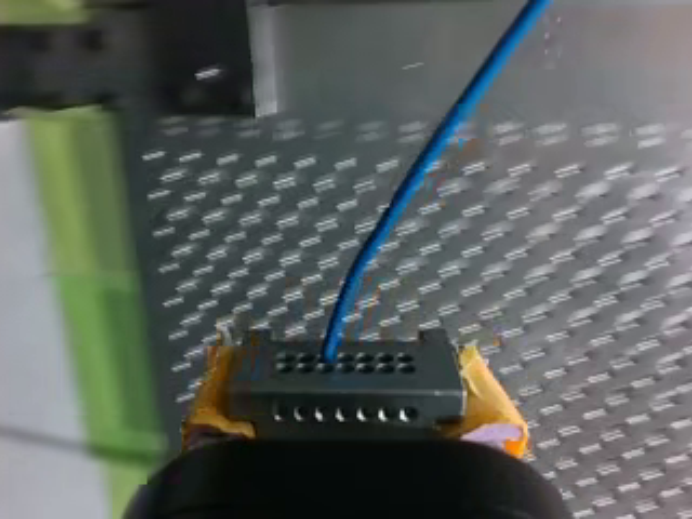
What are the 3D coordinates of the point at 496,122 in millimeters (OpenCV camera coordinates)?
(66, -60, 289)

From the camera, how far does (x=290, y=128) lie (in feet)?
1.016

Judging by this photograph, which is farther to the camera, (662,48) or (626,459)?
(626,459)

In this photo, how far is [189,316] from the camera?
35.5cm

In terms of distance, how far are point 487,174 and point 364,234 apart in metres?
0.065

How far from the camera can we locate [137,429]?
1.277 ft

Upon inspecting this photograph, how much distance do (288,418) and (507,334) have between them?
0.225m

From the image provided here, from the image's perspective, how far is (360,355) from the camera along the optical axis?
0.402 ft

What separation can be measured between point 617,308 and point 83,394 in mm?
302

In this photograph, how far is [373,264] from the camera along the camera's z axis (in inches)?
12.72

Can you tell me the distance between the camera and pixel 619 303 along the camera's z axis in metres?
0.304

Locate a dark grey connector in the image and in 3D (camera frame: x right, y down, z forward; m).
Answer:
[347, 379], at (0.000, 0.021, 0.115)

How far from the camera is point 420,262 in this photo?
317mm

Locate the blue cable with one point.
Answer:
(411, 182)

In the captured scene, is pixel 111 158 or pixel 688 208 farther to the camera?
pixel 111 158

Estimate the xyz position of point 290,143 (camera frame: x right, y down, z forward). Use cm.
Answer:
(-2.6, -5.5, 31.2)

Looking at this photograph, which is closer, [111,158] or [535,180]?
[535,180]

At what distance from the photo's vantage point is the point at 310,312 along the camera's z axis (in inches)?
13.34

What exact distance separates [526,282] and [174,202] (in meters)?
0.180
